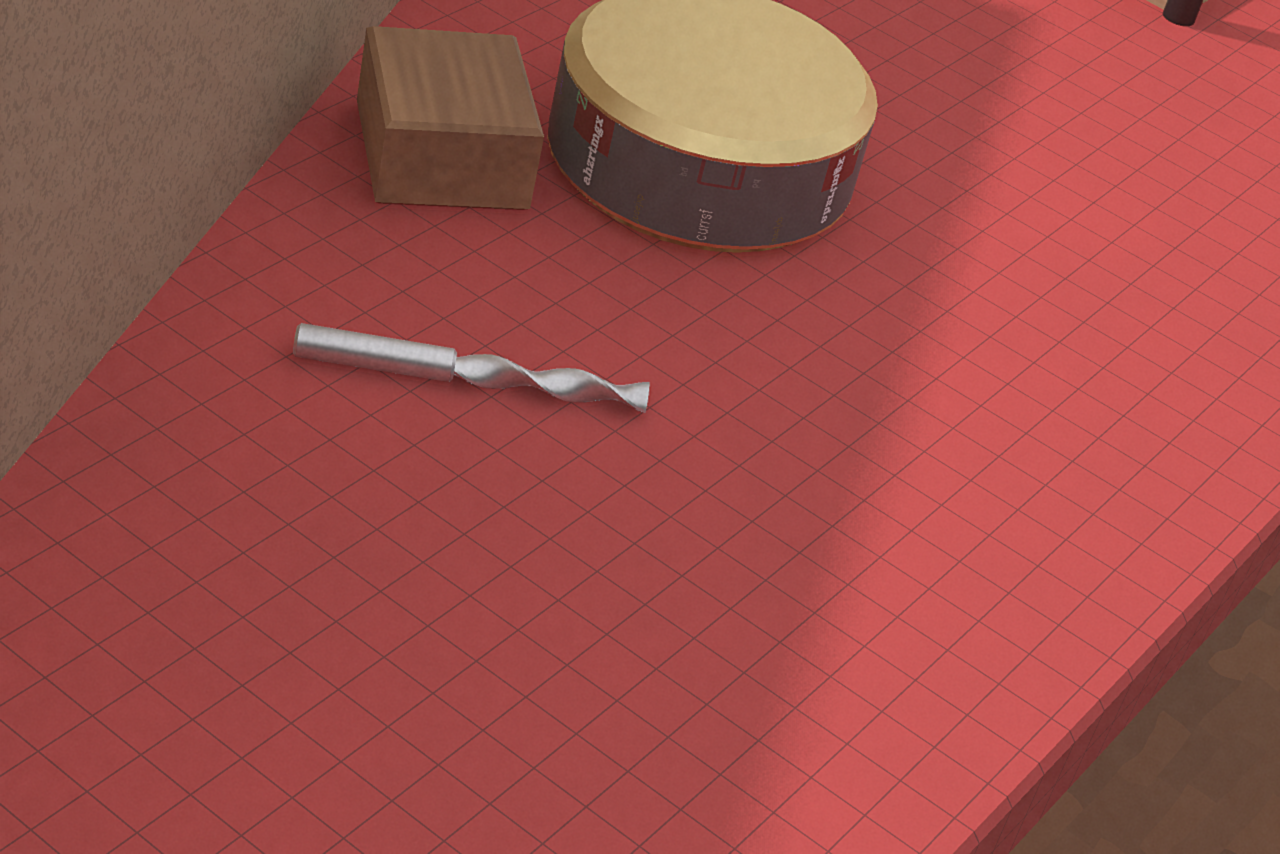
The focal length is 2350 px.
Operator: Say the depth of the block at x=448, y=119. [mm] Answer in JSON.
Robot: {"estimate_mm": 592}
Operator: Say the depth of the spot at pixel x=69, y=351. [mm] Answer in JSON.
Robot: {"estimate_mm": 514}
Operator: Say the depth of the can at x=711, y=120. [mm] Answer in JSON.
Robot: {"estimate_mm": 597}
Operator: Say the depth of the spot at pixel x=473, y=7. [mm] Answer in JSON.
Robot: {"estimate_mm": 687}
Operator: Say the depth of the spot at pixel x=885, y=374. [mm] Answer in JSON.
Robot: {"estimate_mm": 588}
